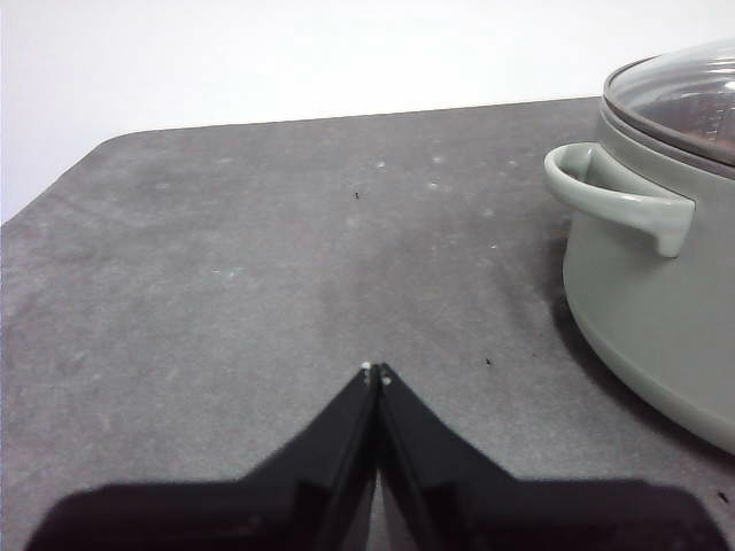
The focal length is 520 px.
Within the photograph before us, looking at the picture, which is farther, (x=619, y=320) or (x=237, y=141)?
(x=237, y=141)

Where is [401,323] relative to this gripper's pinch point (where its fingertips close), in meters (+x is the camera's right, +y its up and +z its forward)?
(0.016, -0.003, 0.199)

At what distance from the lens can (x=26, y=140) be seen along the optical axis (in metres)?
0.71

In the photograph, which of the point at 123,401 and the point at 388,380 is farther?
the point at 123,401

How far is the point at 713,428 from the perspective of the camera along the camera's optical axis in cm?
21.7

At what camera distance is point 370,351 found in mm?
311

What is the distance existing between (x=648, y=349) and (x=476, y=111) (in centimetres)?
53.5

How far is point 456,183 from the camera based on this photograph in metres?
0.51

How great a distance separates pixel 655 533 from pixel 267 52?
0.72 metres

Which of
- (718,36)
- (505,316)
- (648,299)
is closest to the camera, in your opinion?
(648,299)

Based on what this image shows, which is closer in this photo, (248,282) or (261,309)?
(261,309)

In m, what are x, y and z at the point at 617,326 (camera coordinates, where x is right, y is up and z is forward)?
(0.112, -0.024, 0.244)

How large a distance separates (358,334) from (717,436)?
0.19 m

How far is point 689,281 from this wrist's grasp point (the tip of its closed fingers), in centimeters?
14.2

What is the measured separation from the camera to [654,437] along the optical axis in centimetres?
24.9

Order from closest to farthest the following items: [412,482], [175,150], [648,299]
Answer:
[412,482]
[648,299]
[175,150]

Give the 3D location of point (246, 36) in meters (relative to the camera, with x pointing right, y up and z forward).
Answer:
(-0.165, 0.305, 0.666)

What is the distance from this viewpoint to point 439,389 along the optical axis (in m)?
0.28

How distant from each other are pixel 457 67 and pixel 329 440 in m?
0.69

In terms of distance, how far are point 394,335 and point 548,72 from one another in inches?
21.64

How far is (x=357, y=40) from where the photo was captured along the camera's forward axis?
67.7 centimetres

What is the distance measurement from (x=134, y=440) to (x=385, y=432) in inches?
8.24

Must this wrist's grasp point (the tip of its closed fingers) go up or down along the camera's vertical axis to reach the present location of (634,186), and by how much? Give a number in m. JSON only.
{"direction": "up", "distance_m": 0.063}

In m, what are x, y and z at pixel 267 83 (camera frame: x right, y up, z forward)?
(-0.145, 0.257, 0.695)

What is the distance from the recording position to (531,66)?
708 millimetres

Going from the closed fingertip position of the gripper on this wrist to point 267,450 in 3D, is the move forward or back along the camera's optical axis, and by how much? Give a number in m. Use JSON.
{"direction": "forward", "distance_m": 0.122}

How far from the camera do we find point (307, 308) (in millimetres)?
351
